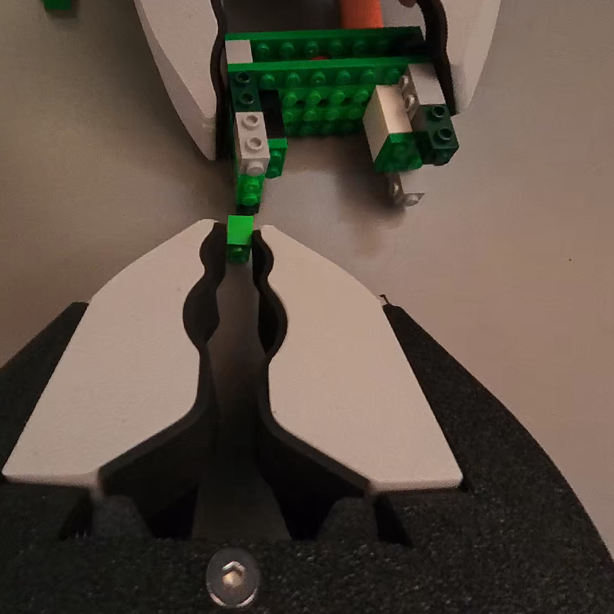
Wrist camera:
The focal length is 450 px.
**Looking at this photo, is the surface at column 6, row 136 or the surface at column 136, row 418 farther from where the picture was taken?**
the surface at column 6, row 136

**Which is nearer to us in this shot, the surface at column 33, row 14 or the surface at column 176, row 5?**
the surface at column 176, row 5

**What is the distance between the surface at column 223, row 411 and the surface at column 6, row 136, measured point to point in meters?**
0.126 m

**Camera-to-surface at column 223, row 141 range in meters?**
0.153 m

